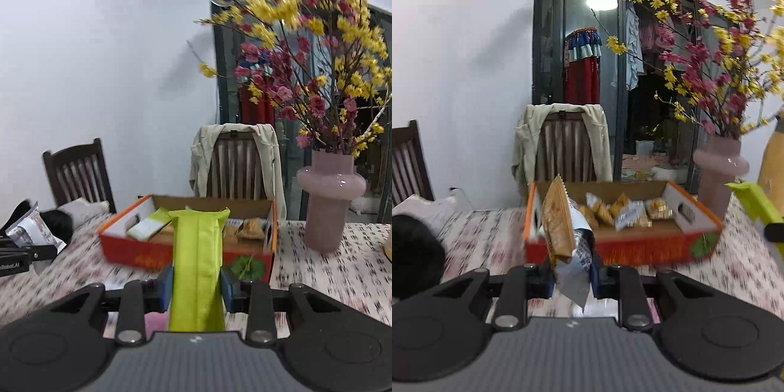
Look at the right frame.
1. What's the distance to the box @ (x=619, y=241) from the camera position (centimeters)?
29.4
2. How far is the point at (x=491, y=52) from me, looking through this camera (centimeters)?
128.6
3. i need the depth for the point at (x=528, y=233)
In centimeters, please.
29.3
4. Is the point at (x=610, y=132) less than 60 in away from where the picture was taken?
No
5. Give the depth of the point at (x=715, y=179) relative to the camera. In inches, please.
18.0
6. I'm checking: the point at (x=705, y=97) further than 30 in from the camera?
No
